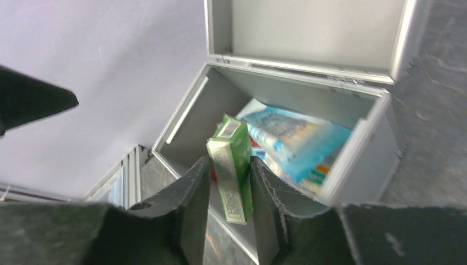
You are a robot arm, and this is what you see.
How far are the pincers' tips from the small green packet at x=229, y=146? No need to be exact.

~3 centimeters

